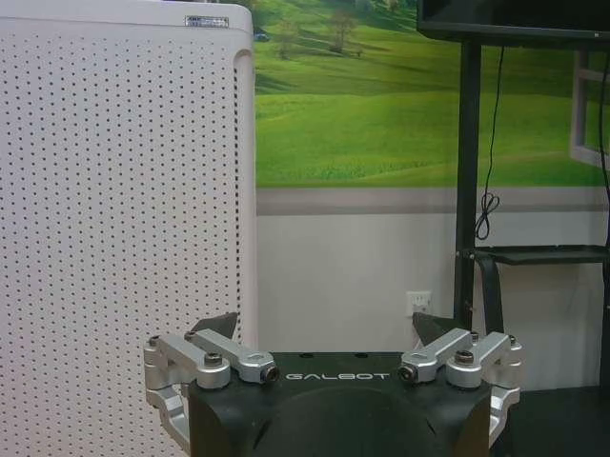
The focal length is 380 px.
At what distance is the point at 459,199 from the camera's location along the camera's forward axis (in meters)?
1.099

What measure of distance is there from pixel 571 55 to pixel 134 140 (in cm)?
137.1

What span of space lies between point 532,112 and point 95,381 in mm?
1412

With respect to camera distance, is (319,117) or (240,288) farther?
(319,117)

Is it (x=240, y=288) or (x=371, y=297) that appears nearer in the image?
(x=240, y=288)

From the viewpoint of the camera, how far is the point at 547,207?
1.257 meters

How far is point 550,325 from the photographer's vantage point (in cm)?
129.4

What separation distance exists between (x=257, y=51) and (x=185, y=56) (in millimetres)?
549

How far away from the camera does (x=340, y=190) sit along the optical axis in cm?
119.1

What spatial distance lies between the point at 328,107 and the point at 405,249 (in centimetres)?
51.9

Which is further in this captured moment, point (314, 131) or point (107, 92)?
point (314, 131)

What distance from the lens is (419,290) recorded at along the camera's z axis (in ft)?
4.070

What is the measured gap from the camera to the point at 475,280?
1.253m

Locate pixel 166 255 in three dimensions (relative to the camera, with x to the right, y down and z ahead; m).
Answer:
(-0.238, 0.037, 0.639)

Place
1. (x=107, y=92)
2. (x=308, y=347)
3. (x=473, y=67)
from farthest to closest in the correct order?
(x=308, y=347)
(x=473, y=67)
(x=107, y=92)

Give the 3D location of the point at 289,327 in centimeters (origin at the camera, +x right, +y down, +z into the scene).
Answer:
(-5.4, 30.5, 121.6)

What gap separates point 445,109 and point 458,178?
0.255m

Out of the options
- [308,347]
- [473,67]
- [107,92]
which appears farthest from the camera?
[308,347]

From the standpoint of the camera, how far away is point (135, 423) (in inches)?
25.83

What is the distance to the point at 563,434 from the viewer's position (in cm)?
103.6

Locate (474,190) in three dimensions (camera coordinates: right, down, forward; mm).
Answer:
(488, -125, 1084)

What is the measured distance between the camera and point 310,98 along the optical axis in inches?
45.62

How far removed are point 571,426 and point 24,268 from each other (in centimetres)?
140.4
